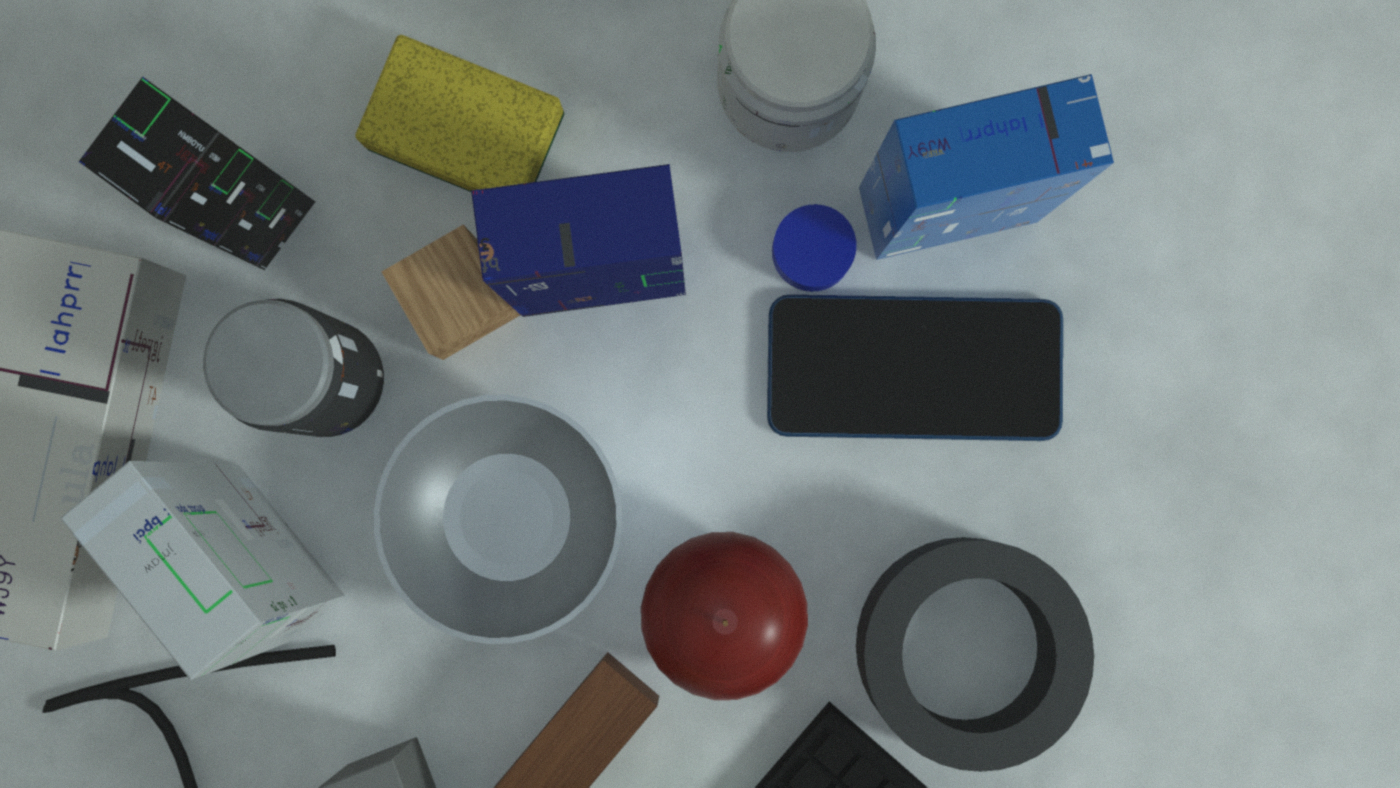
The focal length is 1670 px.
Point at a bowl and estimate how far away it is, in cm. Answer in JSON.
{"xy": [498, 519], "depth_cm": 87.1}
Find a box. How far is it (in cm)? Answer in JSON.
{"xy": [581, 241], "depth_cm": 71.9}
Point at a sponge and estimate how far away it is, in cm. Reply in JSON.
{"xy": [458, 119], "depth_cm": 85.5}
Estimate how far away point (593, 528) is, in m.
0.859
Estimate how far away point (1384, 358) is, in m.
0.878
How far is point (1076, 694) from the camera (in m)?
0.821
